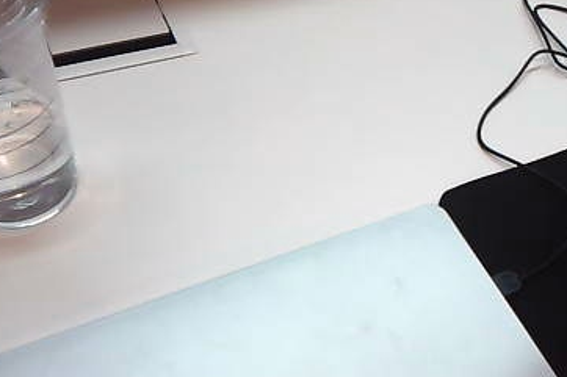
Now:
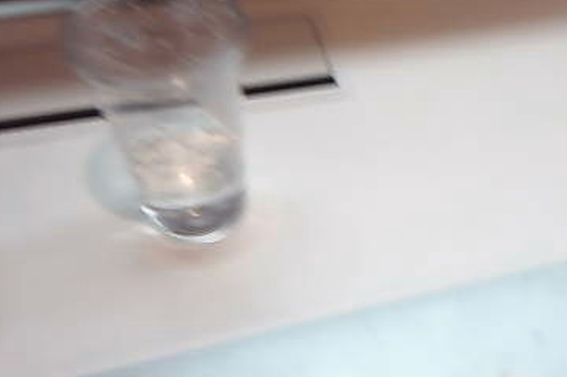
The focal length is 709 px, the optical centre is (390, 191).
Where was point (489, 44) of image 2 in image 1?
out of view
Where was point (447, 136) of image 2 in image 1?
[299, 90]
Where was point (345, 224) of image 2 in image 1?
[193, 191]
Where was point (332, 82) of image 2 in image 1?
[173, 40]
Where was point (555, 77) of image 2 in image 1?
[408, 22]
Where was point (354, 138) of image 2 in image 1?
[199, 99]
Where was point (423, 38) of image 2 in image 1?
out of view
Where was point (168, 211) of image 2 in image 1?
out of view
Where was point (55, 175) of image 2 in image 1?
out of view
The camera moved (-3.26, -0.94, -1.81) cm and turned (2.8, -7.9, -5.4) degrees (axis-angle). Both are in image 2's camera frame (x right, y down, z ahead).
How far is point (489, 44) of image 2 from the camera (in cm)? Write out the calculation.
In image 1: out of view, so can't triangulate
Estimated depth ≈ 63.7 cm
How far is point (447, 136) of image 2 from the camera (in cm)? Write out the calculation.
In image 1: (299, 90)
Lens distortion: small
Without the rotation = (299, 90) rotated by (-2.8, 7.9, 5.4) degrees = (406, 122)
Parallax in x = 406 - 447 = -41 px
Pixels from centre = 406 - 390 = 16 px
Depth = (focal length · move right - pixels from centre · move ahead) / parallax = (709 · (-3.26) - 16 · (-1.81)) / (-41) = (-2311.34 - (-28.96)) / (-41) = -2282.38 / (-41) = 55.7 cm
